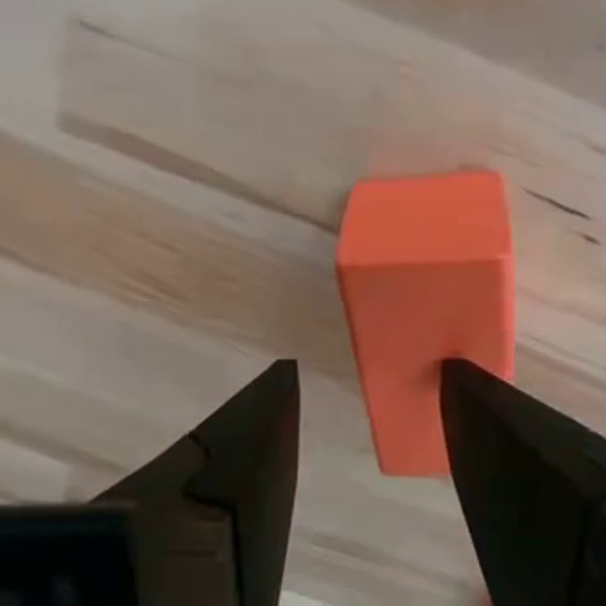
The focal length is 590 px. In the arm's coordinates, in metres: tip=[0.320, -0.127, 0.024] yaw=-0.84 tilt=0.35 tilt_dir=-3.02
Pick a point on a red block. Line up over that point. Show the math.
Red block: pixel (427, 249)
Where the gripper would land: (383, 369)
Offset right in the image ≈ 0.005 m
Offset up in the image ≈ 0.025 m
Image right, in the arm's axes = (cos(yaw), sin(yaw)) = (cos(-0.84), sin(-0.84)) = (0.667, -0.745)
Image up, in the arm's axes = (-sin(yaw), cos(yaw)) = (0.745, 0.667)
Move = offset right × image right + offset up × image up = 0.005 × (0.667, -0.745) + 0.025 × (0.745, 0.667) = (0.022, 0.013) m
Target = tip + move = (0.320, -0.127) + (0.022, 0.013) = (0.342, -0.114) m
Distance to move = √(0.022² + 0.013²) = 0.026 m
Lined up before the move (within 0.02 m)? 0.026 ≥ 0.02, so no
